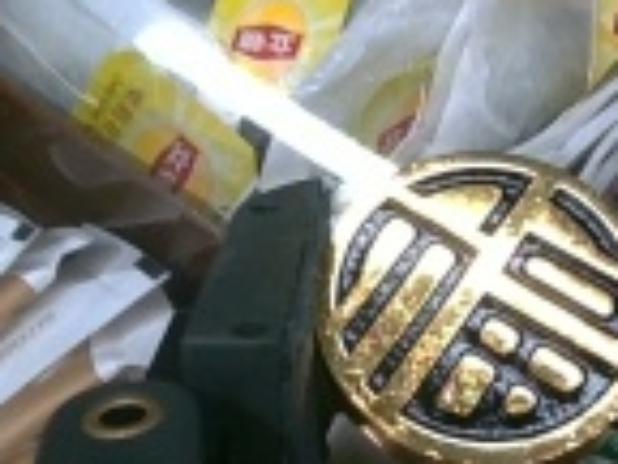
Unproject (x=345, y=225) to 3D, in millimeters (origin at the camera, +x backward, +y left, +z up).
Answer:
(-92, -4, 1)

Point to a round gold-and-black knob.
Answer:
[482, 315]

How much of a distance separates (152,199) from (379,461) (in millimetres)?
56

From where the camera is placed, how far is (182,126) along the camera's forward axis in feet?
0.512

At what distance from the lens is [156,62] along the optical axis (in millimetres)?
156

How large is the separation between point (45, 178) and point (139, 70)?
0.078 ft

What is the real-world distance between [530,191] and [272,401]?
0.114ft

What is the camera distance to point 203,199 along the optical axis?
157 mm

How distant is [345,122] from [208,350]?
0.076m

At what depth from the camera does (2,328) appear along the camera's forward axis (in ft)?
0.489

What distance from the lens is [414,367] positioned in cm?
8.4

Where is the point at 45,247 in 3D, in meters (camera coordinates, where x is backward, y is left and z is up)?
(-0.156, 0.042, -0.002)

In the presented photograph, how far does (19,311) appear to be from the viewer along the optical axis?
150 millimetres

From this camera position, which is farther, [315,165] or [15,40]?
[15,40]

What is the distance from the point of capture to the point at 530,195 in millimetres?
89

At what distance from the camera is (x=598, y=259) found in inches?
3.34
